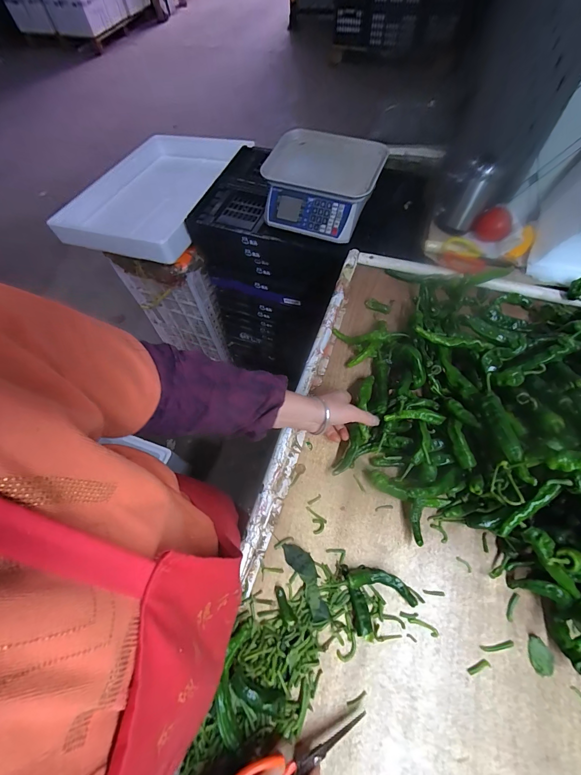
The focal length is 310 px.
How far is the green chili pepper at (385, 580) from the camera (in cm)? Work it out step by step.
Opposite edges: (346, 573), (419, 598)
Physical span ~ 10.6 cm
Apparent span = sqrt((419 - 346)**2 + (598 - 573)**2) = 77 px
Depth = focal length * physical span / apparent span = 310 * 10.6 / 77 = 42.7 cm
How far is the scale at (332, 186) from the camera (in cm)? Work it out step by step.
Opposite edges: (260, 168), (370, 196)
Physical span ~ 29.6 cm
Apparent span = sqrt((370 - 260)**2 + (196 - 168)**2) = 114 px
Depth = focal length * physical span / apparent span = 310 * 29.6 / 114 = 80.5 cm
